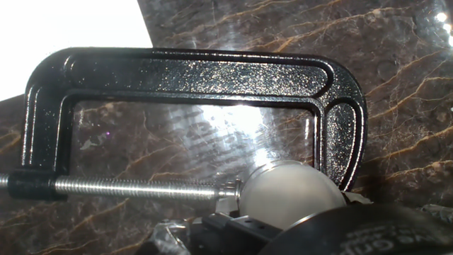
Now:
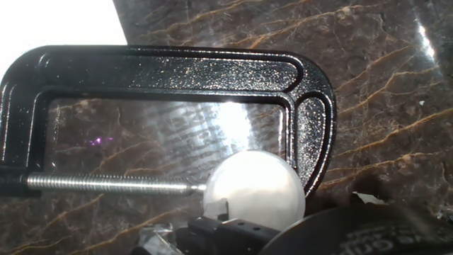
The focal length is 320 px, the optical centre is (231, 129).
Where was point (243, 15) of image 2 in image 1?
[271, 17]
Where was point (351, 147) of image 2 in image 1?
[380, 154]
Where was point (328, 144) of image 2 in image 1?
[359, 152]
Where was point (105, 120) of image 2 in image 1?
[131, 124]
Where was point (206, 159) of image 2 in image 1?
[232, 163]
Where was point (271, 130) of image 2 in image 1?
[298, 135]
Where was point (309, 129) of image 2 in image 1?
[339, 136]
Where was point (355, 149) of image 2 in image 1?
[384, 155]
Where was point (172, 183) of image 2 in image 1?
[199, 189]
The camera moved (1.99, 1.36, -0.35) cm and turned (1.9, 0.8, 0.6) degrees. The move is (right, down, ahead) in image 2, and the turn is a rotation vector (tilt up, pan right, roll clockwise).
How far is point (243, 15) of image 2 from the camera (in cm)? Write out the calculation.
In image 1: (271, 17)
Lens distortion: small
With the camera's turn undone = (271, 17) rotated by (-1.9, -0.8, -0.6) degrees = (265, 29)
Shift in x = 265 - 243 = 22 px
Pixels from centre = 265 - 231 = 34 px
Depth = (focal length * move right - pixels from centre * move ahead) / shift = (320 * 1.99 - 34 * (-0.35)) / 22 = (636.8 - (-11.9)) / 22 = 648.7 / 22 = 29.5 cm
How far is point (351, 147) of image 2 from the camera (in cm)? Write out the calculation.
In image 1: (380, 154)
Lens distortion: small
With the camera's turn undone = (380, 154) rotated by (-1.9, -0.8, -0.6) degrees = (375, 163)
Shift in x = 375 - 351 = 24 px
Pixels from centre = 375 - 231 = 144 px
Depth = (focal length * move right - pixels from centre * move ahead) / shift = (320 * 1.99 - 144 * (-0.35)) / 24 = (636.8 - (-50.4)) / 24 = 687.2 / 24 = 28.6 cm
